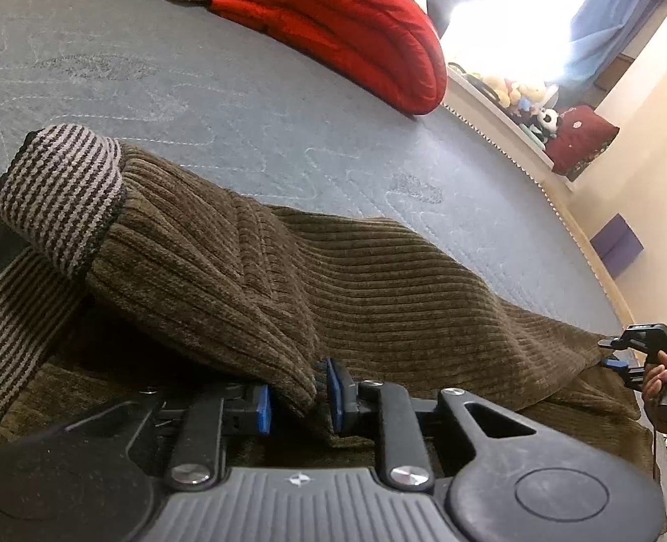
- How far does the camera sit from the red blanket seen at column 343, row 20? A rough figure will do.
- Around 63 centimetres
- Along the camera's optical axis, how much farther is the spot at pixel column 485, row 232 than the spot at pixel column 508, row 421? A rough figure will do.
- Around 46 centimetres
- What's nearer the camera in this picture, the spot at pixel column 0, row 160 or the grey quilted mattress seen at column 223, row 89?
- The spot at pixel column 0, row 160
- Find the depth of the spot at pixel column 25, row 318. A rough figure will do.
- Around 10 centimetres
- Of the spot at pixel column 301, row 148 and the spot at pixel column 559, row 250, which lies nearer to the camera?
- The spot at pixel column 301, row 148
- How far does the spot at pixel column 384, row 175 lie from the point of view of this shot? A rough figure will do.
- Around 45 centimetres
- What's the distance between the red blanket seen at column 343, row 20 and the grey quilted mattress seen at column 223, row 89? A rough figure will do.
- Around 42 centimetres
